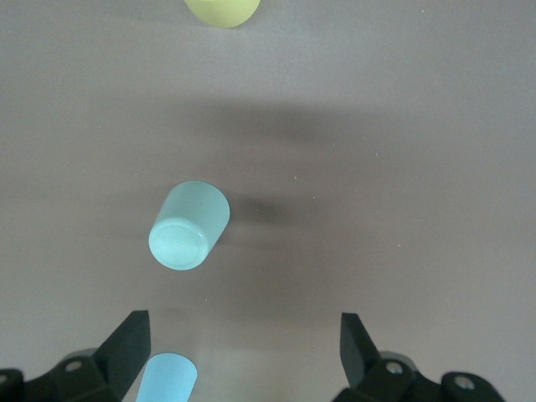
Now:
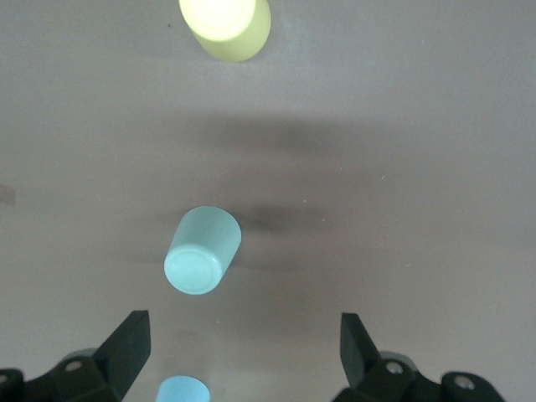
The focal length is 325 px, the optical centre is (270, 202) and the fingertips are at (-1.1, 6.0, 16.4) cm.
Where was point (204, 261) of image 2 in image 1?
[190, 236]
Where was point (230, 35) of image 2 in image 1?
out of view
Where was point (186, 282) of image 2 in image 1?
[171, 257]
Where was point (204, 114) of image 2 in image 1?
[193, 84]
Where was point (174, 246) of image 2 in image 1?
[160, 220]
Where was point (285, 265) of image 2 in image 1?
[275, 246]
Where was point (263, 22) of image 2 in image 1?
out of view
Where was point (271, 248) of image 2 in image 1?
[261, 227]
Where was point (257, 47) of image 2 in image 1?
[249, 11]
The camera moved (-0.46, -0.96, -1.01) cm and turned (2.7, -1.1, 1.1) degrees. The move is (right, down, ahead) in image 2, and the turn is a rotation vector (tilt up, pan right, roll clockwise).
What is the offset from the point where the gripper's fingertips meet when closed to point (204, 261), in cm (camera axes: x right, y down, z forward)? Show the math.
Match in image 1: (190, 236)
Lens distortion: small
Corrected for the turn = (190, 236) rotated by (-2.7, 1.1, -1.1) degrees = (197, 253)
Disparity in y = 253 - 261 = -8 px, too small to triangulate
Depth by eye: about 30.5 cm
Right of the camera = (x - centre x) * depth / focal length = (204 - 270) * 30.5 / 325 = -6.2 cm
Down from the camera = (y - centre y) * depth / focal length = (261 - 202) * 30.5 / 325 = 5.5 cm
From the fingertips = (right, down, depth) - fingertips = (-6.2, 5.5, 30.5) - (-1.1, 6.0, 16.4) = (-5.1, -0.5, 14.1) cm
Between the fingers? no
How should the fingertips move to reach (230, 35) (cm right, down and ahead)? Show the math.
Match in image 1: out of view, so can't triangulate
Depth by eye: about 24.5 cm
Right of the camera = (x - centre x) * depth / focal length = (230 - 270) * 24.5 / 325 = -3.0 cm
Down from the camera = (y - centre y) * depth / focal length = (35 - 202) * 24.5 / 325 = -12.6 cm
From the fingertips = (right, down, depth) - fingertips = (-3.0, -12.6, 24.5) - (-1.1, 6.0, 16.4) = (-1.9, -18.6, 8.1) cm
Between the fingers? no
